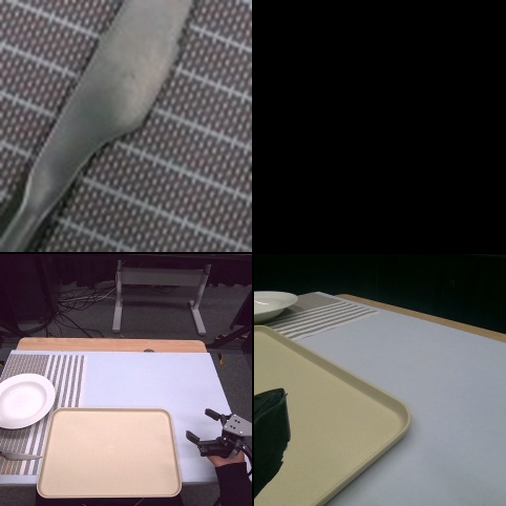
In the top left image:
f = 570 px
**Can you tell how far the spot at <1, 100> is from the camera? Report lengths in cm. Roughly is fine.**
16

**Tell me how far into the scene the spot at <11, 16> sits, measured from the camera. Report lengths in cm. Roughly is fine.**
16

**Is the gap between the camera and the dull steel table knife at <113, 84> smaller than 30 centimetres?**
yes

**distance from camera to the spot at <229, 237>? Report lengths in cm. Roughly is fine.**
17

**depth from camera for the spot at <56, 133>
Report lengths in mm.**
157

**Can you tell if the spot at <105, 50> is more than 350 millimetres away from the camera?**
no

